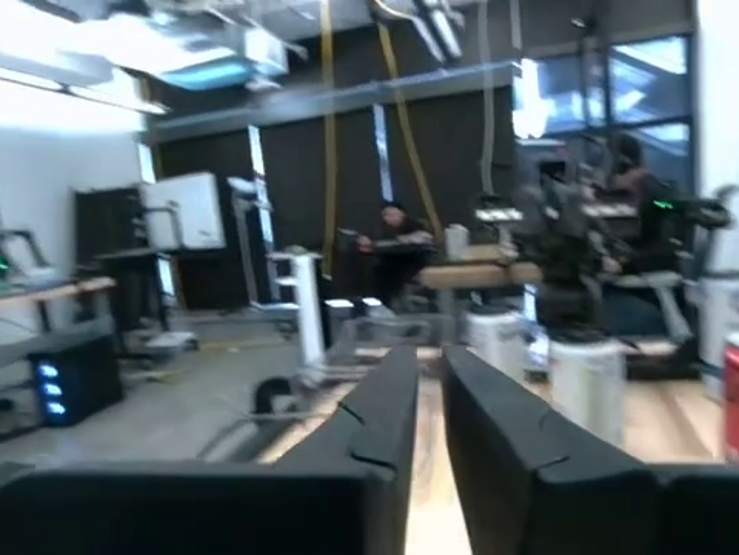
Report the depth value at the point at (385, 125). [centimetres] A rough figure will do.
It's 365 cm away.
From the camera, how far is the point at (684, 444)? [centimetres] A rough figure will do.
It's about 45 cm away.
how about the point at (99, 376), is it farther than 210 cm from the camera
yes
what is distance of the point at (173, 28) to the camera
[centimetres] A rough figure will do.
Looks like 365 cm.
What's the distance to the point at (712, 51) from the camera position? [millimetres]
Depth: 3001 mm.
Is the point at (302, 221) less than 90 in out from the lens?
no
